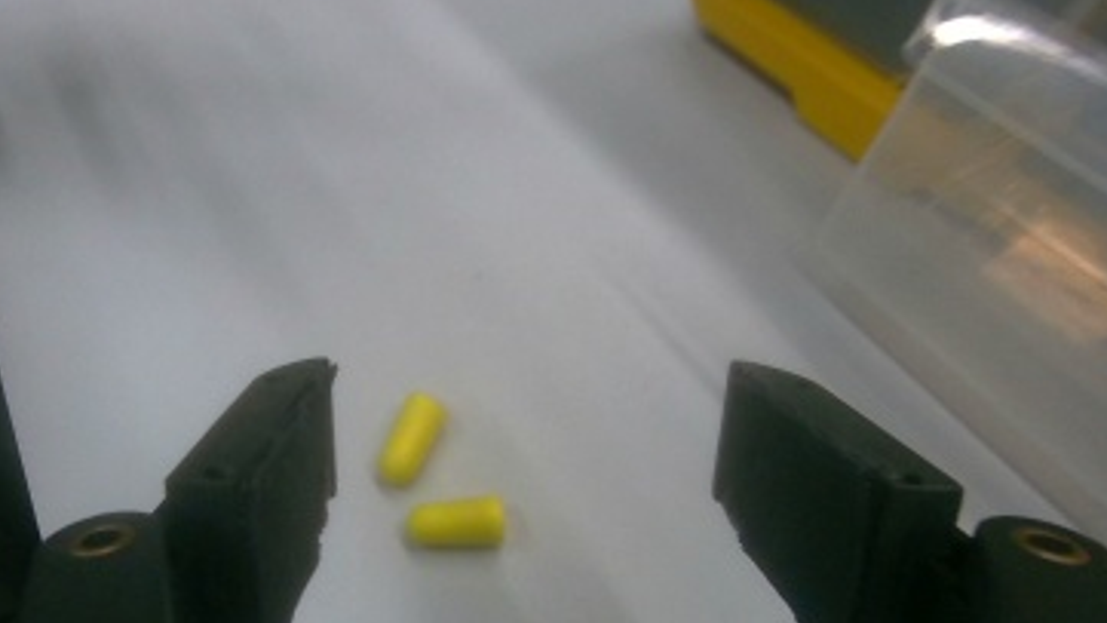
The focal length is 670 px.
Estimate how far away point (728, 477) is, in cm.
9.6
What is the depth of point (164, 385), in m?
0.20
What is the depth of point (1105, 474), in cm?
15.4
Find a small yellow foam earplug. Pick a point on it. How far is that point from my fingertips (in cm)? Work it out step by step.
Where the fingertips would meet: at (517, 394), depth ≈ 11.2 cm
Small yellow foam earplug: at (464, 523), depth ≈ 16.6 cm
Ahead = object depth - fingertip depth = 16.6 - 11.2 = 5.4 cm
Right of the fingertips ≈ -0.9 cm
Down from the fingertips ≈ 3.5 cm
Total distance = √(ahead² + right² + down²) = √(5.4² + (-0.9)² + 3.5²) = 6.5 cm
